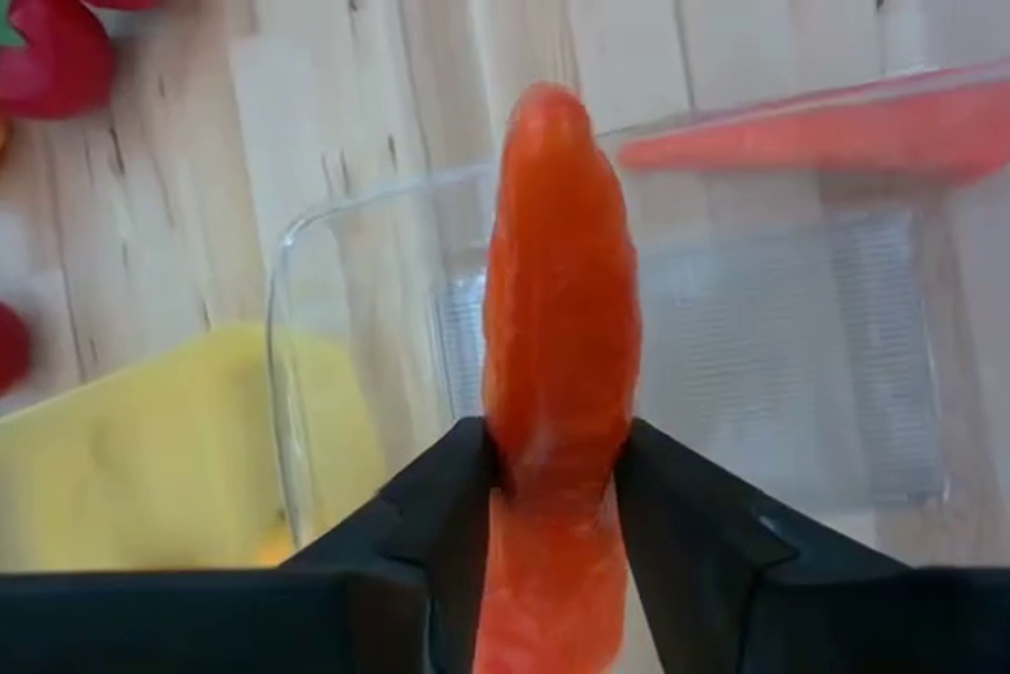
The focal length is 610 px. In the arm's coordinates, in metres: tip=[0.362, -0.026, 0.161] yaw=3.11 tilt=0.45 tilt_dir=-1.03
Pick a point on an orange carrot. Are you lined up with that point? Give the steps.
Orange carrot: pixel (560, 317)
Spot straight below the gripper: (552, 448)
Offset right in the picture ~ 0.005 m
Offset up in the picture ~ 0.022 m
Picture right, in the arm's axes = (cos(yaw), sin(yaw)) = (cos(3.11), sin(3.11)) = (-1.000, 0.032)
Picture up, in the arm's axes = (-sin(yaw), cos(yaw)) = (-0.032, -1.000)
Move = offset right * picture right + offset up * picture up = 0.005 * (-1.000, 0.032) + 0.022 * (-0.032, -1.000) = (-0.006, -0.022) m
Target = tip + move = (0.362, -0.026) + (-0.006, -0.022) = (0.356, -0.048) m
Length of the move = sqrt((-0.006)**2 + (-0.022)**2) = 0.023 m
Lined up (within 0.02 m)? 0.023 >= 0.02, so no
